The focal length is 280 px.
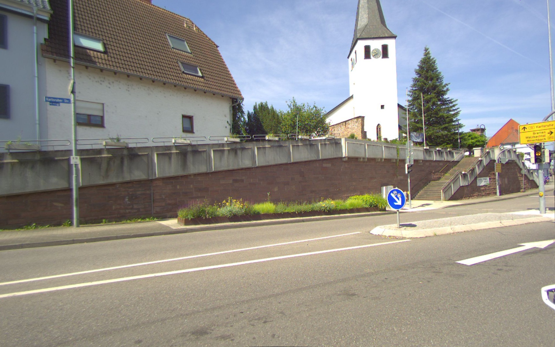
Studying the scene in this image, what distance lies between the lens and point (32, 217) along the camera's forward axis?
29.6ft

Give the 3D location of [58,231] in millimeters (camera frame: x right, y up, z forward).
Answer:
(-6416, -1565, 8246)

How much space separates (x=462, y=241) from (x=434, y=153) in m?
26.0

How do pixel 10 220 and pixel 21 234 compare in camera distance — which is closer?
pixel 21 234

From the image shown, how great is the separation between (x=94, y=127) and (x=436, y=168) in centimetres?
3061

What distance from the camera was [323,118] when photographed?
4918 cm

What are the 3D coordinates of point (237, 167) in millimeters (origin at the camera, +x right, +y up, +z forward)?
(-2084, 384, 14193)

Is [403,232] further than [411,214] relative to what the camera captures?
No

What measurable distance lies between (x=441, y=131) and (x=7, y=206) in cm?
4189

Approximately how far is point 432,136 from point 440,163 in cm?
1100

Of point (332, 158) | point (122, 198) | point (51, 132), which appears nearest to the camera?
point (122, 198)

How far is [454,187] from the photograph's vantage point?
86.0ft

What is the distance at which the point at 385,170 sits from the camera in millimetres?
23959

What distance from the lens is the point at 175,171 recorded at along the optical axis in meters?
11.9

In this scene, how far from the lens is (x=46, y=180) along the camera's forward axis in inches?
359

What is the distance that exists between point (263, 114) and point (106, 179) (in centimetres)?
1488

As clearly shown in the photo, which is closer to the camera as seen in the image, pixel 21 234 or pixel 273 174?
pixel 21 234

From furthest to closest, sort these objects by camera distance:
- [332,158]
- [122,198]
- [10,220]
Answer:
[332,158] > [122,198] > [10,220]

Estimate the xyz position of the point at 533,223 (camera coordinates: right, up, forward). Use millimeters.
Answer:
(9003, -1624, 10084)

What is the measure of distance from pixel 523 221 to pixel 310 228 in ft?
26.9

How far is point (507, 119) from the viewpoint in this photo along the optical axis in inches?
2677

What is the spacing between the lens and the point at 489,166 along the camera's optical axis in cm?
3236

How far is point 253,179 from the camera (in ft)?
48.8
